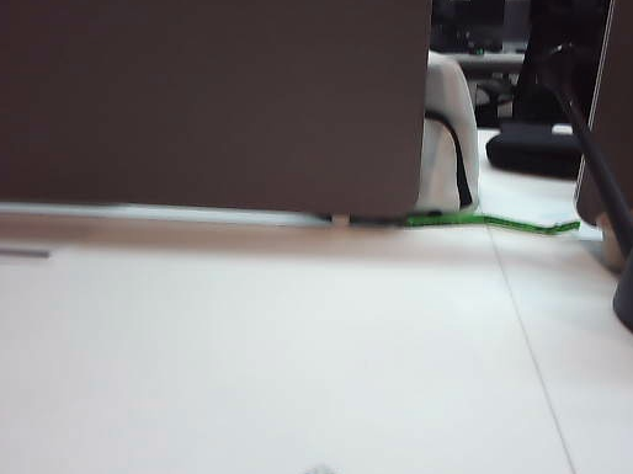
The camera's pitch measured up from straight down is 68 deg.
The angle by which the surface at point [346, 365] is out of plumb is 90 deg.
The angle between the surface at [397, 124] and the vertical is 2 deg.
